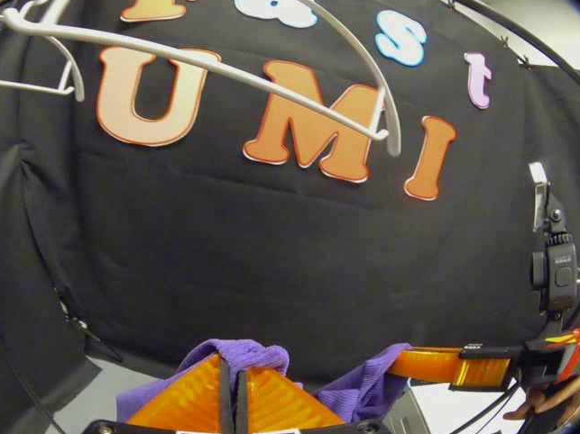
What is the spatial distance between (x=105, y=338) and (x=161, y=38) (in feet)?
3.971

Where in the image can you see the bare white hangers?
(164, 45)

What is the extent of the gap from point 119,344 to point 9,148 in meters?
0.931

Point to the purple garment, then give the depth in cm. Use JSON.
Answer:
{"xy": [241, 356], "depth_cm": 12.4}

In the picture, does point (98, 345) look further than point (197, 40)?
Yes

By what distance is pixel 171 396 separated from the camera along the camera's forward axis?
8.4cm

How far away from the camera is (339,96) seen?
664 millimetres

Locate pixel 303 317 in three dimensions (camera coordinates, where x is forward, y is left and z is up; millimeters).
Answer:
(922, -56, -383)

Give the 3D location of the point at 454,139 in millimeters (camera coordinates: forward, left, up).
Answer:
(697, -477, 245)

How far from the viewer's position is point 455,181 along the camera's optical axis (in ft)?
2.409

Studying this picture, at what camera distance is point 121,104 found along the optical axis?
61.0 centimetres

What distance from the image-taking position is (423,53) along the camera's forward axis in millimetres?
637

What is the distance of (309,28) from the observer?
1.948 ft

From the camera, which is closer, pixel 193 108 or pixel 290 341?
pixel 193 108

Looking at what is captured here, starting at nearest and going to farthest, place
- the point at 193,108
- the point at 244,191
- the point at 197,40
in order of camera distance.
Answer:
the point at 197,40, the point at 193,108, the point at 244,191

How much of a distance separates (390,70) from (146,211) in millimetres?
817

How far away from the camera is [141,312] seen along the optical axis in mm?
864

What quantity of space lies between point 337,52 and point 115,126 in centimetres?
62.9

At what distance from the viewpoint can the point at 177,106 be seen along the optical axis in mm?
636
